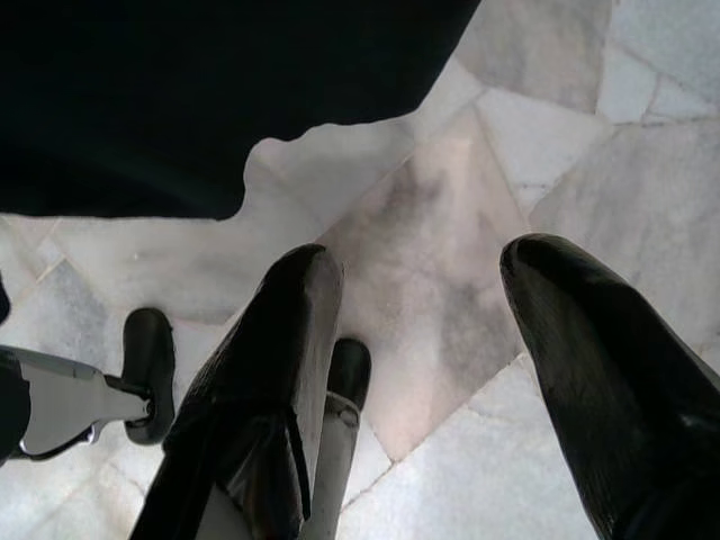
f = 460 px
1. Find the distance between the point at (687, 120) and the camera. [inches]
25.5
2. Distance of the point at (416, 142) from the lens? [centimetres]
66.0
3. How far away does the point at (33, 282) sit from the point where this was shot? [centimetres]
67.4
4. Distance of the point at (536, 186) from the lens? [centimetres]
64.9
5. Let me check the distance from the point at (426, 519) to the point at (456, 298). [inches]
12.3
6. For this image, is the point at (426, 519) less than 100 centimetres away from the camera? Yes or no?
yes
